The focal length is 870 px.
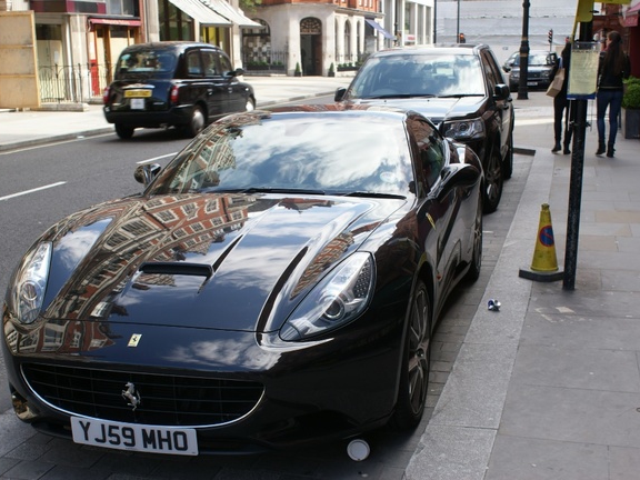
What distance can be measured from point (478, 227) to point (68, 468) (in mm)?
3760

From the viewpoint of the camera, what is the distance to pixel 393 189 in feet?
15.7

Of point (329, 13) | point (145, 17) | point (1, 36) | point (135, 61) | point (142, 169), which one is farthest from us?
point (329, 13)

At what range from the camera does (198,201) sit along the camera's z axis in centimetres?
466

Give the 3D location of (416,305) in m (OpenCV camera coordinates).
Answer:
(0.45, 0.30, 4.04)

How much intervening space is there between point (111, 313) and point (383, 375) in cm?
115

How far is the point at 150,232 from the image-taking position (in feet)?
13.9

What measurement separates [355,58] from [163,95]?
165ft

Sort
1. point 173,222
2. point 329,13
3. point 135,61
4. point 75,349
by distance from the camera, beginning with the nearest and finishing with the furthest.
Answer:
point 75,349 < point 173,222 < point 135,61 < point 329,13

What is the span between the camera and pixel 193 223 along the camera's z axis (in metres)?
4.28

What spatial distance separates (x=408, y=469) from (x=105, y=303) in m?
1.46

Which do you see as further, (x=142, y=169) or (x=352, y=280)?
(x=142, y=169)

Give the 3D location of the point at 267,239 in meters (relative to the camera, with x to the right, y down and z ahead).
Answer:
(-0.25, 0.00, 4.08)

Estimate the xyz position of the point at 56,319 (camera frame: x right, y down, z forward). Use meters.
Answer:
(-1.11, 0.33, 3.64)

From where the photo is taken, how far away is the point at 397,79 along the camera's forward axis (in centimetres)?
1027

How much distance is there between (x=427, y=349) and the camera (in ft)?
14.2

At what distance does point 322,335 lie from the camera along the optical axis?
3.45 metres

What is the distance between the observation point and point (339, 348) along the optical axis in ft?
11.3

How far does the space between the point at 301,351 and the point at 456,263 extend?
89.4 inches

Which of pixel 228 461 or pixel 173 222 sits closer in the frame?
pixel 228 461

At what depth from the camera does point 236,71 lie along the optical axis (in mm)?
19701

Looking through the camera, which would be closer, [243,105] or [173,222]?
[173,222]

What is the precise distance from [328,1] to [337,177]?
5736cm
